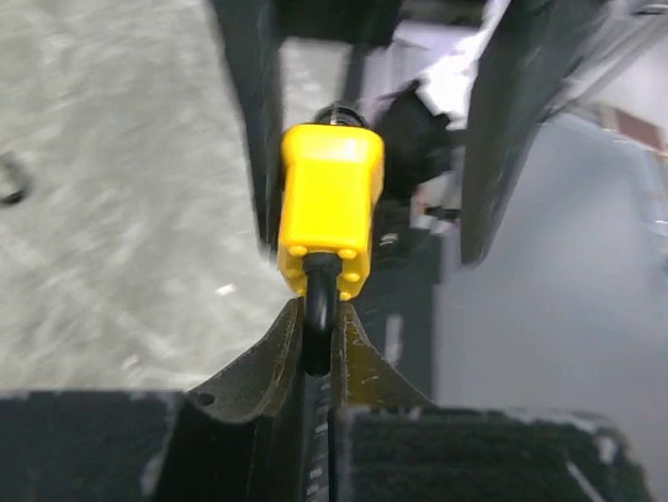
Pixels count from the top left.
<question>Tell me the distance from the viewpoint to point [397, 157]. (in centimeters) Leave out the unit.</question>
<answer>49.4</answer>
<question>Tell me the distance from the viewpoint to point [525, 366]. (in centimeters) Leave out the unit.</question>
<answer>53.7</answer>
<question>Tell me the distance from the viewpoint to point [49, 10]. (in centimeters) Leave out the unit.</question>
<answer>56.6</answer>
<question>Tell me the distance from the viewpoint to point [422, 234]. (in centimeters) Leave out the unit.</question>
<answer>57.7</answer>
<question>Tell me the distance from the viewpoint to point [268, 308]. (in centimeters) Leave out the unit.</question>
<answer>47.7</answer>
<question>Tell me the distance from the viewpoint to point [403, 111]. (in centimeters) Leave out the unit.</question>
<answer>47.5</answer>
